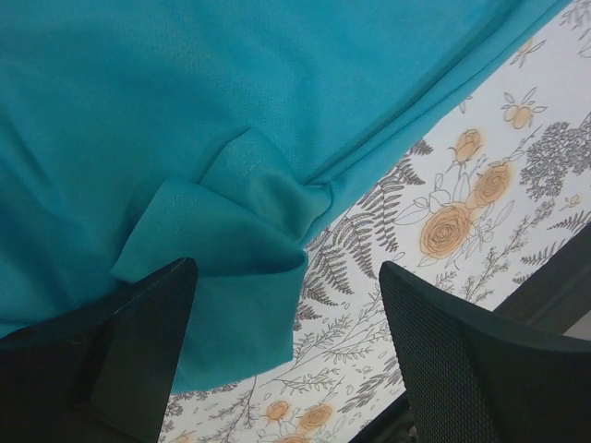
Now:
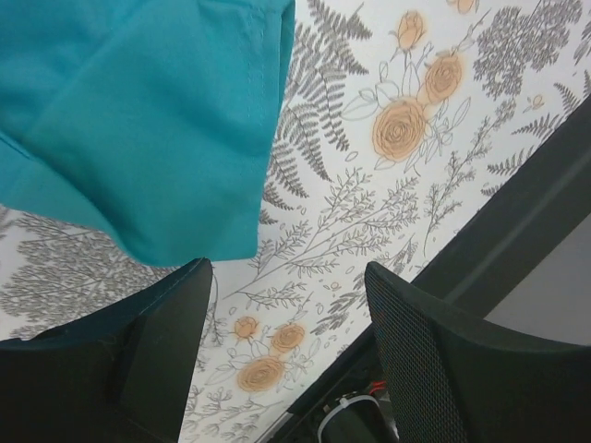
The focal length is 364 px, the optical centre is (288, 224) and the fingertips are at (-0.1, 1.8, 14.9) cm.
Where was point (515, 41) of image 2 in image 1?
[561, 151]
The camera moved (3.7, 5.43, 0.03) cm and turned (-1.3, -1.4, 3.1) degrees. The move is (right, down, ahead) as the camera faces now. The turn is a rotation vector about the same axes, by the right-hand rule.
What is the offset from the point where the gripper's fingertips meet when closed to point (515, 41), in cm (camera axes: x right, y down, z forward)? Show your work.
Match in image 1: (561, 151)
Lens distortion: small
Corrected for the turn = (561, 151) rotated by (1.3, 1.4, -3.1) degrees = (572, 126)
Parallax in y = 126 - 41 = 85 px
Pixels from centre = 126 - 224 = -98 px
Depth = (focal length * move down - pixels from centre * move ahead) / parallax = (364 * 5.43 - (-98) * 0.03) / 85 = (1976.52 - (-2.94)) / 85 = 1979.46 / 85 = 23.3 cm
Right of the camera ~ 14.8 cm
Down from the camera ~ -11.9 cm
Offset = (right, down, depth) - fingertips = (14.8, -11.9, 23.3) - (-0.1, 1.8, 14.9) = (14.9, -13.7, 8.4) cm
Between the fingers? no
